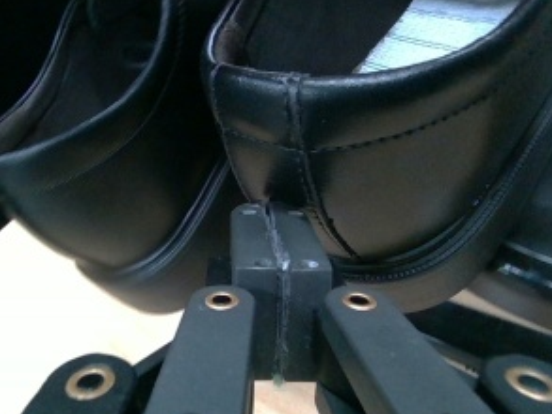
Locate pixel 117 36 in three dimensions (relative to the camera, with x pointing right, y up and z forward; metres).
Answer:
(-0.072, 0.077, 0.180)

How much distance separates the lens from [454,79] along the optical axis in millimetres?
83

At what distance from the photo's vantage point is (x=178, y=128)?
0.14 meters

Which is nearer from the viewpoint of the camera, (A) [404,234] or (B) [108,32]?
(A) [404,234]

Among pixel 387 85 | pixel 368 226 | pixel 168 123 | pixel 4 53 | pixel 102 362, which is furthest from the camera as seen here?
pixel 4 53

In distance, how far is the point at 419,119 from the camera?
0.09 m

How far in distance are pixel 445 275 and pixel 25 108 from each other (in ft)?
0.54

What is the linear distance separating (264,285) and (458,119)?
70 millimetres

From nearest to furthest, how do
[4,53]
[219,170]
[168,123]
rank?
[168,123] < [219,170] < [4,53]

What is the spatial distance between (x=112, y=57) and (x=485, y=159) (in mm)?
155

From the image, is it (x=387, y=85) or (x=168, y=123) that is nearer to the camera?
(x=387, y=85)

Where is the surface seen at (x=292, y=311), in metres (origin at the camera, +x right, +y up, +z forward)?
(0.003, -0.021, 0.084)

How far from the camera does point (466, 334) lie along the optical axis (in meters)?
0.23

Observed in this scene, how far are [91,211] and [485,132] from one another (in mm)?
124

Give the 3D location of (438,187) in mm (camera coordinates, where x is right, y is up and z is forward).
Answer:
(48, 6, 128)

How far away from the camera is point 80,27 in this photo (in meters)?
0.17

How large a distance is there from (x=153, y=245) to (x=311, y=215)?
2.86 inches

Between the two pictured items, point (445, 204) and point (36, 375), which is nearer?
point (445, 204)

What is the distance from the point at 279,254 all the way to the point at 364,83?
1.49 inches

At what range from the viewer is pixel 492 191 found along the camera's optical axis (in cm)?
14.1

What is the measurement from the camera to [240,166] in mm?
122

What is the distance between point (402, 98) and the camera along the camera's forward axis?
83 mm

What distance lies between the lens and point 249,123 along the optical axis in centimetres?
9.6
